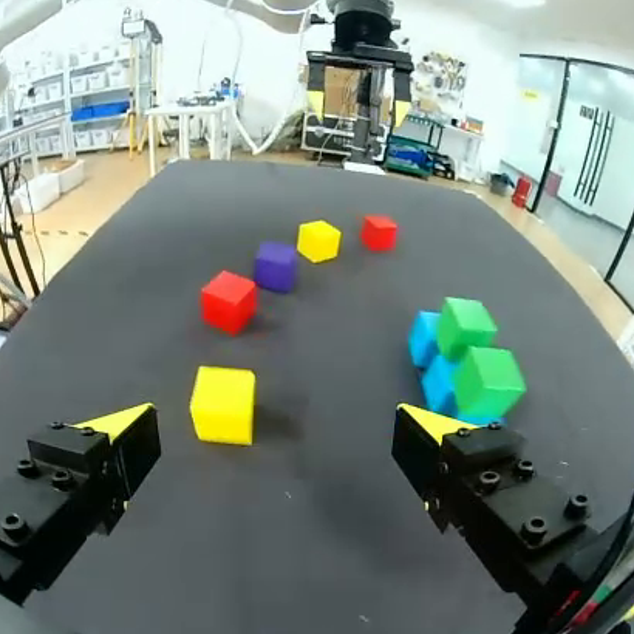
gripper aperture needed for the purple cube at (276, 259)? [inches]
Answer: About 1.3 inches.
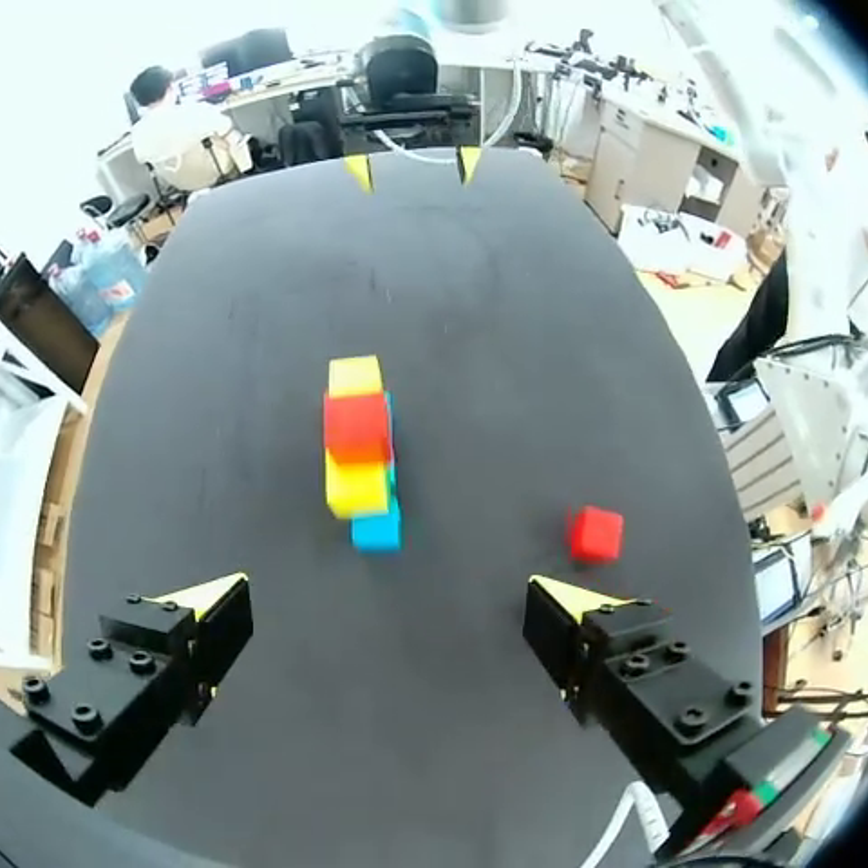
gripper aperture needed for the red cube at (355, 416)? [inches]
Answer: About 1.2 inches.
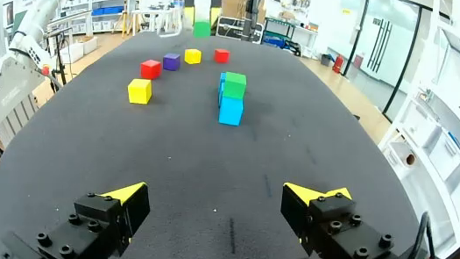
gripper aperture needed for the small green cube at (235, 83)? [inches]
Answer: About 1.2 inches.
